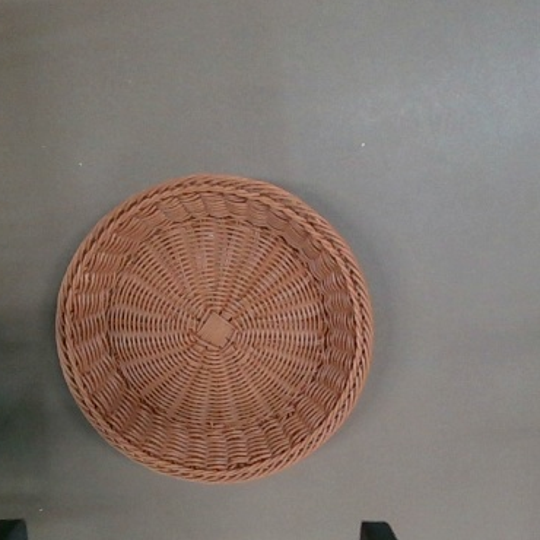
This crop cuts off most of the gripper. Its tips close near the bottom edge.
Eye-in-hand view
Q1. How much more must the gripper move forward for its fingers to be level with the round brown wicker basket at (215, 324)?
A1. 15.9 in from the fingertips.

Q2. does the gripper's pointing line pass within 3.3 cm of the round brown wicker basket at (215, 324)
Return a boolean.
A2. True

